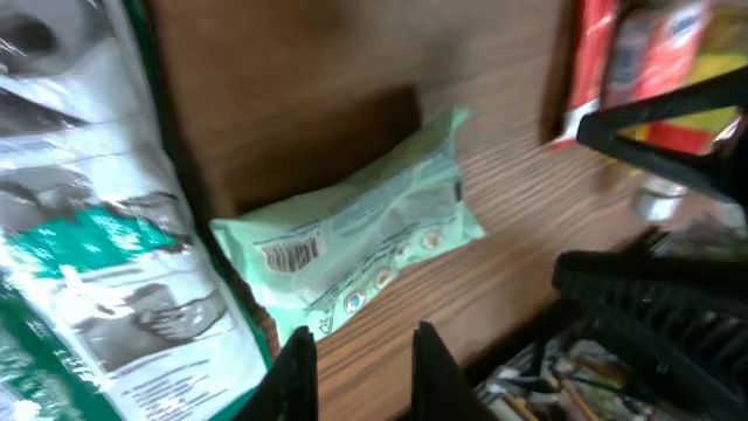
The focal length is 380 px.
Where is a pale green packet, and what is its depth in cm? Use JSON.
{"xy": [318, 249], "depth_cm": 15.3}
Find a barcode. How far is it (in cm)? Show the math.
Location: (289, 255)
Endpoints: (266, 260), (319, 251)
Size in pixels = √((319 - 266)² + (260 - 251)²) = 54 px
True size ≈ 2.1 cm
Distance from the camera = focal length · true size / size in pixels = 380 · 2.1 / 54 = 14.8 cm
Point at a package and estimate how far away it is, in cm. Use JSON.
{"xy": [115, 294], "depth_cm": 12.9}
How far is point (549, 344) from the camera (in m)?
0.38
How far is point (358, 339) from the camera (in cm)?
24.0
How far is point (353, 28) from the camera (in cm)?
14.9
